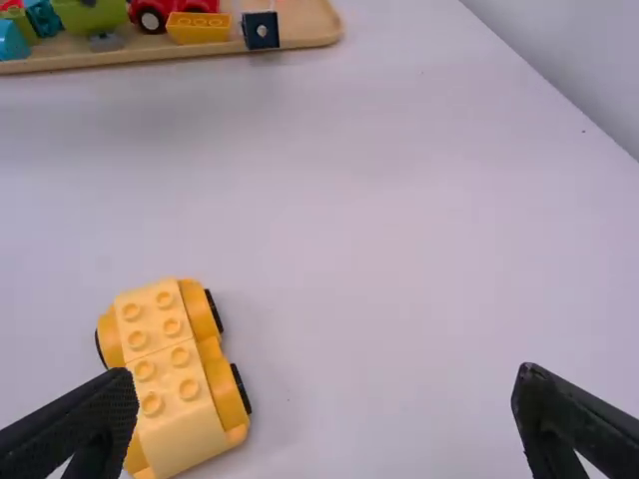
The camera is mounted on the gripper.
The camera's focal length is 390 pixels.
> Ranking point (223,91) and the wooden tray located at (315,29) by distance from the camera, which comes out farther? Reply in plain English.
The farther one is the wooden tray located at (315,29).
> quick check: point (414,374) or point (512,124) closer to cam? Reply in plain English.
That's point (414,374).
> Work out how far the loose yellow brick located at (198,27) is from the camera's viewpoint. Reply in plain English.
Depth: 396 mm.
> I'd like to know how much farther point (200,24) is than point (113,422) from where the camera is. Reply in plain English.
Point (200,24) is 316 mm farther back.
> How far away from the viewer does point (64,72) sit? Reply in plain English.
383 mm from the camera.
> Estimate, in the real 3D scene, the distance from the wooden tray located at (315,29) to the loose yellow brick located at (198,27). Reply in plain English.
I'd say 136 mm.
> Depth to point (291,239), please. Reply in plain English.
I'd estimate 273 mm.
